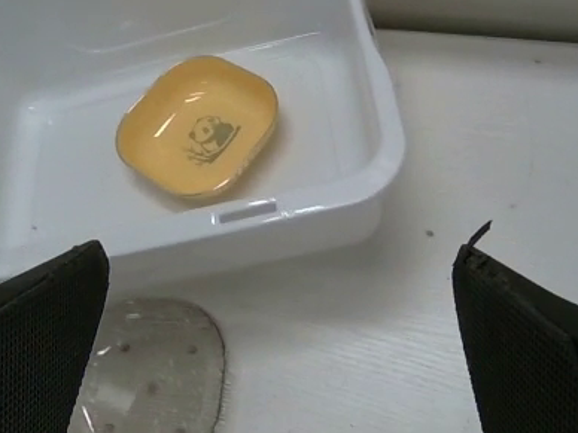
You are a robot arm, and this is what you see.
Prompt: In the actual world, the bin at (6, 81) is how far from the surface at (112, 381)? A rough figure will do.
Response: 35 cm

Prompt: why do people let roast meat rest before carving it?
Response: resting lets the juices settle back into the meat so fewer run out when it's cut.

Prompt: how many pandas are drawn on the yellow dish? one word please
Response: one

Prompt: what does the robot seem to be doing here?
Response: it looks like it's moving dishes into or out of a white plastic bin.

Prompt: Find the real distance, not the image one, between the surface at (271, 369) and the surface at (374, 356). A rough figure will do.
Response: 8 cm

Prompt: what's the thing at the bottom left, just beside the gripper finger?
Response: a clear, see-through plate or dish

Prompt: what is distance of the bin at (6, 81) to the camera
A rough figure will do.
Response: 63 cm

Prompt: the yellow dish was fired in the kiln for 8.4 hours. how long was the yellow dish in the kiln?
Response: 8.4 hours

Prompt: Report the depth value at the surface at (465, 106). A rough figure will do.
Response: 54 cm

